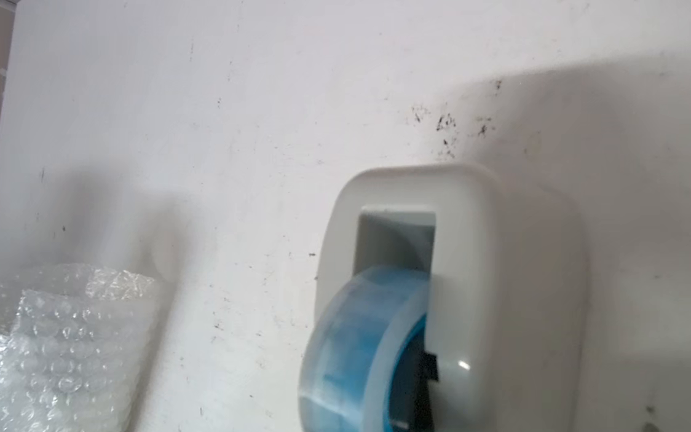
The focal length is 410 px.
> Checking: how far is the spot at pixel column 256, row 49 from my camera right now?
Around 24.5 cm.
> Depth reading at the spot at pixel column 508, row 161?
The spot at pixel column 508, row 161 sits about 12.6 cm away.
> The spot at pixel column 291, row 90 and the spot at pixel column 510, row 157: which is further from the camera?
I'd go with the spot at pixel column 291, row 90.
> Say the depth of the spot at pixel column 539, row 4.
12.8 cm, roughly.
